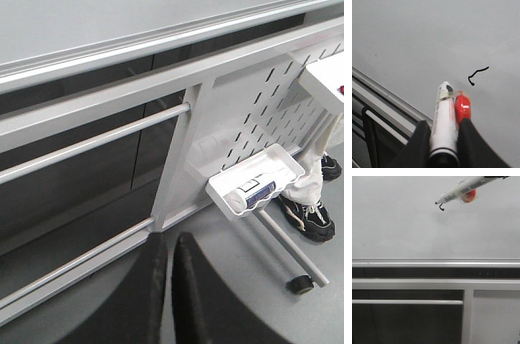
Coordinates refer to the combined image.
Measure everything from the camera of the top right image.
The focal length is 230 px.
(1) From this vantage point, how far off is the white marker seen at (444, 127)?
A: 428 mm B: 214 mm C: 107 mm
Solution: C
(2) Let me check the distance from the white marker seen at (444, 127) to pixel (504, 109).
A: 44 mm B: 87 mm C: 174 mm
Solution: C
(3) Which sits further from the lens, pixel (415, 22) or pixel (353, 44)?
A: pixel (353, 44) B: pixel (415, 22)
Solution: A
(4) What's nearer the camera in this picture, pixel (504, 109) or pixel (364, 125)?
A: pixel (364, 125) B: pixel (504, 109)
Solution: B
